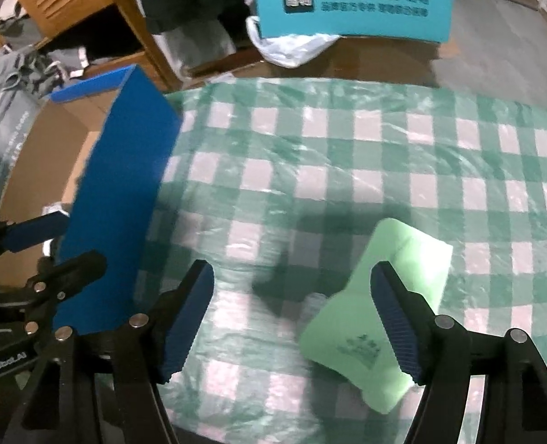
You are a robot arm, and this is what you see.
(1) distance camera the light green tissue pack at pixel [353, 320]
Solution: 19.3 cm
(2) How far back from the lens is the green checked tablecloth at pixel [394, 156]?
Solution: 26.2 cm
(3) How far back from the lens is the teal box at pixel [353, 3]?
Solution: 33.5 cm
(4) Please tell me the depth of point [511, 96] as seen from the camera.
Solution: 59.6 cm
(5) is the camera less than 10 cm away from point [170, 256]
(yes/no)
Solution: no
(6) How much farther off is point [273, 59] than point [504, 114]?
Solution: 21.6 cm
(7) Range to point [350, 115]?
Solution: 27.8 cm
